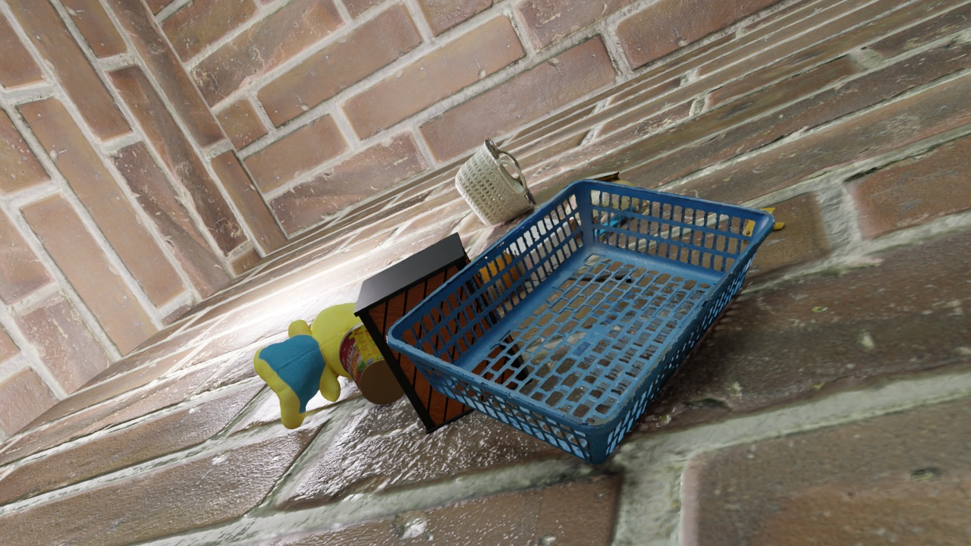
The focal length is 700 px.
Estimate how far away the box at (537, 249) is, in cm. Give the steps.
Edge pixels: (520, 269), (574, 218)
True size parallel to the image plane ≈ 12.6 cm
Size in pixels = sqrt((574 - 520)^2 + (269 - 218)^2) = 74 px
Depth = focal length * true size / size in pixels = 700 * 12.6 / 74 = 119.2 cm
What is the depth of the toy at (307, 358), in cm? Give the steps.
Edge pixels: (257, 373), (360, 320)
True size parallel to the image plane ≈ 18.2 cm
Size in pixels = sqrt((360 - 257)^2 + (373 - 320)^2) = 116 px
Depth = focal length * true size / size in pixels = 700 * 18.2 / 116 = 109.8 cm
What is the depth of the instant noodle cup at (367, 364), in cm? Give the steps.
Edge pixels: (346, 333), (389, 403)
True size parallel to the image plane ≈ 11.8 cm
Size in pixels = sqrt((389 - 346)^2 + (403 - 333)^2) = 82 px
Depth = focal length * true size / size in pixels = 700 * 11.8 / 82 = 100.7 cm
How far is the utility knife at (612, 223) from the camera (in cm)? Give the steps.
Edge pixels: (592, 210), (636, 210)
True size parallel to the image plane ≈ 7.5 cm
Size in pixels = 636 - 592 = 44 px
Depth = focal length * true size / size in pixels = 700 * 7.5 / 44 = 119.3 cm
